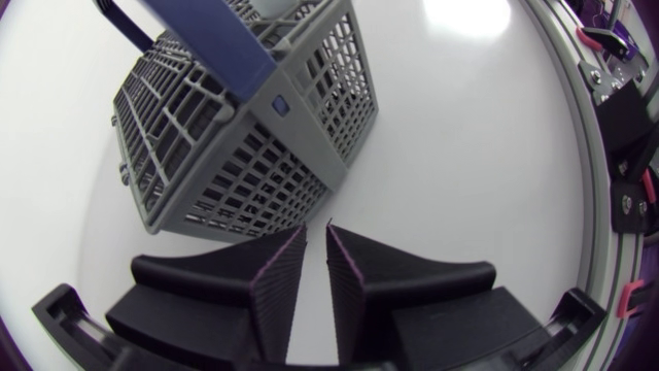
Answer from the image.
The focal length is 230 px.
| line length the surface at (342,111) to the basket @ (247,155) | 2.9 inches. |
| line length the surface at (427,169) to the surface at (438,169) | 0.3 inches. |
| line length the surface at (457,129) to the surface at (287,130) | 5.6 inches. |
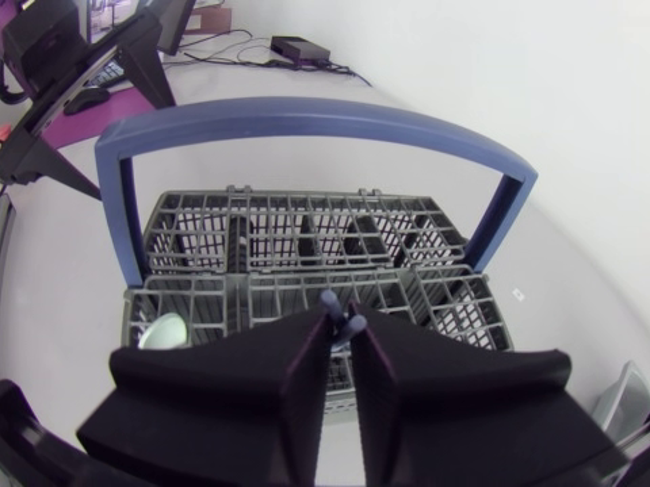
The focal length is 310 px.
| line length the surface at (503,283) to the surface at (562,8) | 21.5 inches. |
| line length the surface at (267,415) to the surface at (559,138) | 25.9 inches. |
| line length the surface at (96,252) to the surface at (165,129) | 11.5 inches. |
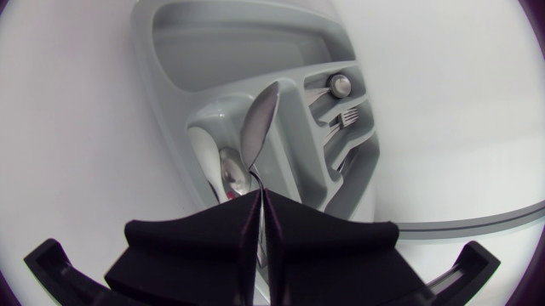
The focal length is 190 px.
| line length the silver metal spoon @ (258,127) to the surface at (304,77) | 4.2 inches. |
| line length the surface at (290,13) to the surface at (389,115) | 21.0 inches. |
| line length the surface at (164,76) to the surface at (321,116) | 7.9 inches. |
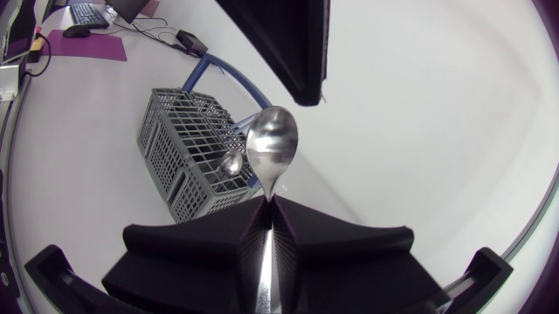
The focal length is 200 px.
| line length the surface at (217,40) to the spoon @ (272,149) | 46.2 inches. |
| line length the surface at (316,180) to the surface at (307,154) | 4.9 inches. |
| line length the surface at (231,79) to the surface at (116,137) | 31.3 inches. |
